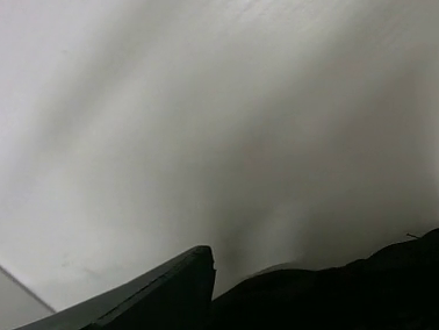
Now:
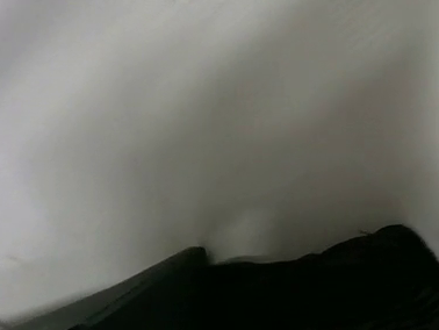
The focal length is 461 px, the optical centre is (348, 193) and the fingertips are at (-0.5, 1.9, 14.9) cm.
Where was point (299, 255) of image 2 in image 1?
[347, 261]
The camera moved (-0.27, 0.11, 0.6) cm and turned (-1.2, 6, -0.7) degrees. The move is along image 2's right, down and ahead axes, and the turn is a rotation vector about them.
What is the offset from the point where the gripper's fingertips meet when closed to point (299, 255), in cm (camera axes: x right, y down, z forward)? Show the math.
Same point in image 1: (347, 261)
Lens distortion: small
Without the rotation = (347, 261) rotated by (1.2, -6, 0.7) degrees = (298, 251)
Parallax in y = 251 - 255 = -4 px, too small to triangulate
Depth by eye ≈ 15.4 cm
Right of the camera = (x - centre x) * depth / focal length = (299 - 348) * 15.4 / 461 = -1.6 cm
Down from the camera = (y - centre y) * depth / focal length = (255 - 193) * 15.4 / 461 = 2.1 cm
Offset = (right, down, depth) - fingertips = (-1.6, 2.1, 15.4) - (-0.5, 1.9, 14.9) = (-1.1, 0.2, 0.5) cm
If I closed now, would that point be between the fingertips? yes
